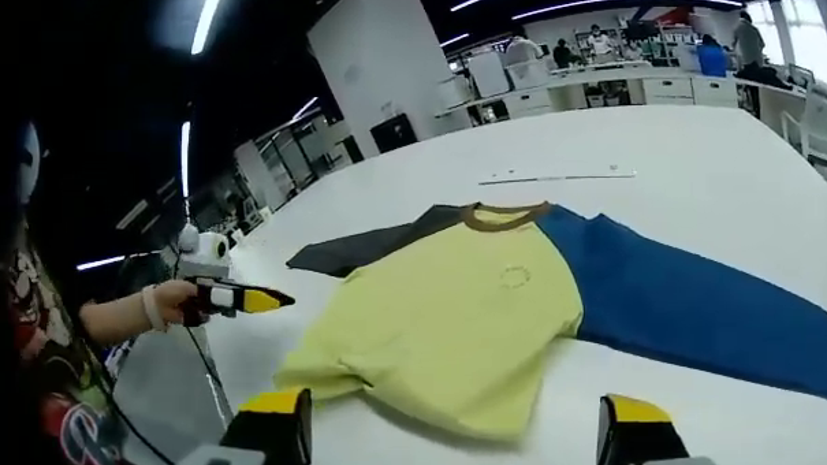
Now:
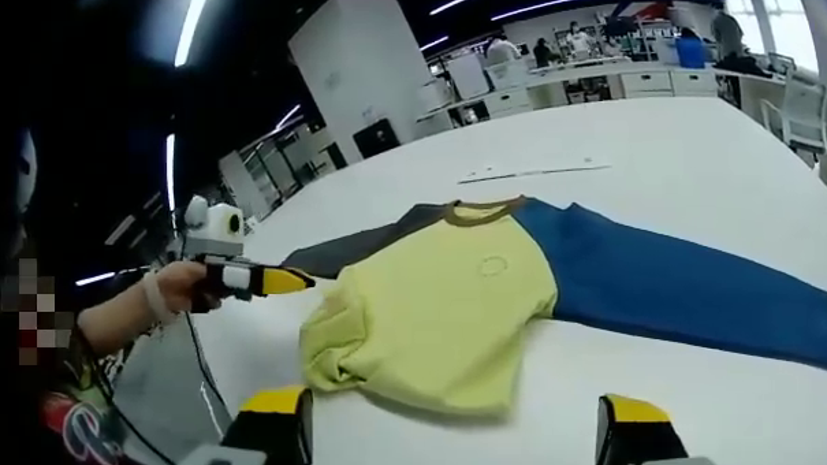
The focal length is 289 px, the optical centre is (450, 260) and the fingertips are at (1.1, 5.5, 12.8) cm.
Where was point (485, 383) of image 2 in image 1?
[502, 405]
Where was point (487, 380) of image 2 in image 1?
[504, 402]
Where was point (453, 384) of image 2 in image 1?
[467, 403]
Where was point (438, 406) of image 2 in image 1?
[450, 425]
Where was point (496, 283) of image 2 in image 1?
[518, 296]
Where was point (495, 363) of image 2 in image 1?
[514, 383]
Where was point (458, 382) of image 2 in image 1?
[473, 400]
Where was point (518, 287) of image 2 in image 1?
[541, 303]
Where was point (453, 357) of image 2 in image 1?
[469, 375]
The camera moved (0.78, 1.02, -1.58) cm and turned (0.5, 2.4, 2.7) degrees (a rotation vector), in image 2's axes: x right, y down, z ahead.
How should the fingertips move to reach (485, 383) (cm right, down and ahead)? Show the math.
In image 1: (502, 405)
Lens distortion: too large to triangulate
Depth by eye ≈ 18.6 cm
Right of the camera ≈ 2.5 cm
Down from the camera ≈ 8.5 cm
From the fingertips = (right, down, depth) - fingertips = (2.5, 8.5, 18.6) - (1.1, 5.5, 12.8) = (1.4, 3.0, 5.8) cm
Would the fingertips close on that exact spot? no
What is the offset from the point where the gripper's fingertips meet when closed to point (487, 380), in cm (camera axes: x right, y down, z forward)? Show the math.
In image 1: (504, 402)
Lens distortion: too large to triangulate
Depth by eye ≈ 18.8 cm
Right of the camera ≈ 2.6 cm
Down from the camera ≈ 8.4 cm
From the fingertips = (right, down, depth) - fingertips = (2.6, 8.4, 18.8) - (1.1, 5.5, 12.8) = (1.5, 2.9, 6.0) cm
Would the fingertips close on that exact spot? no
